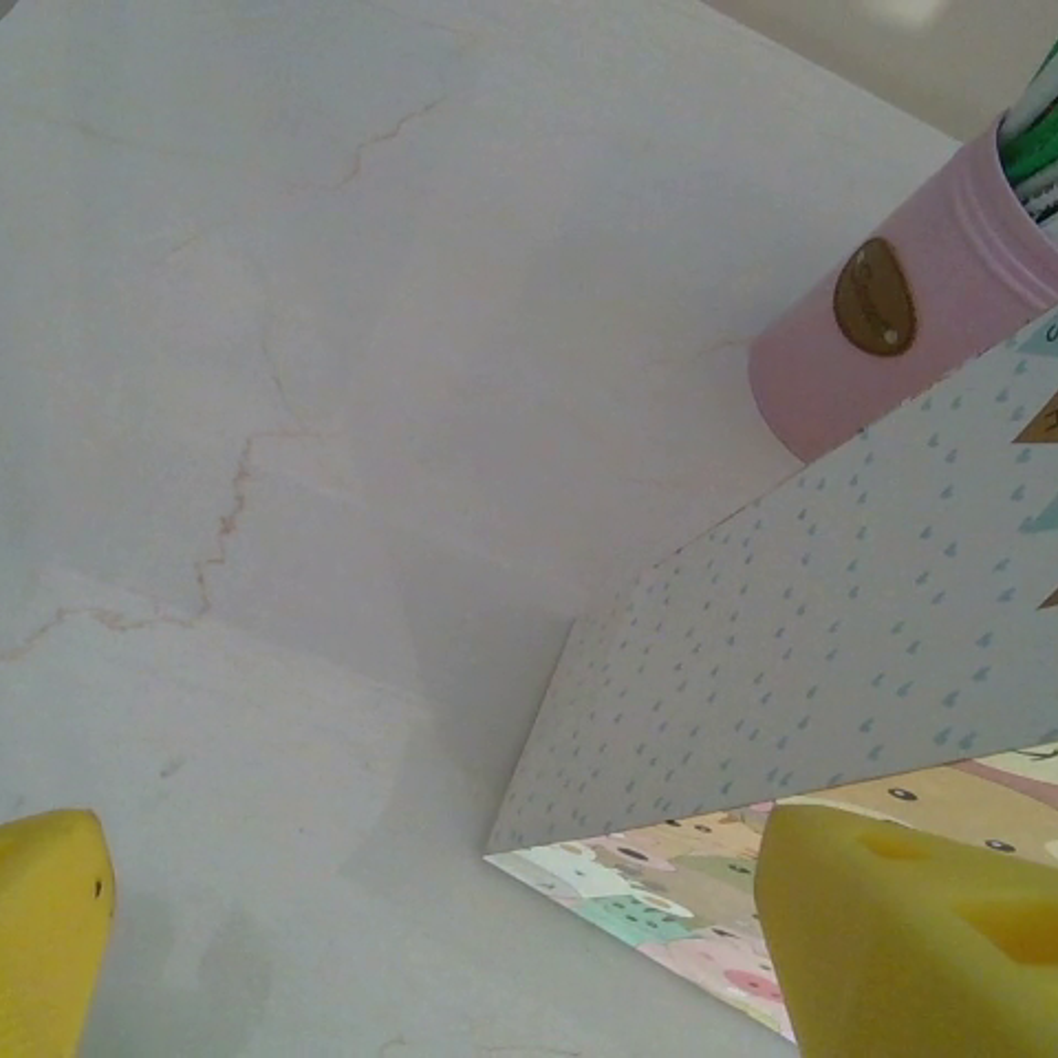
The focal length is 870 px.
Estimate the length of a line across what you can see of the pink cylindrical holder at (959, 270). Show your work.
True size: about 14.7 cm
Edges: (757, 396), (1026, 214)
Apparent size = sqrt((1026 - 757)^2 + (396 - 214)^2) = 325 px
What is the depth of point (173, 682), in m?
0.315
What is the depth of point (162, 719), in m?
0.309
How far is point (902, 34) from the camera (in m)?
0.602
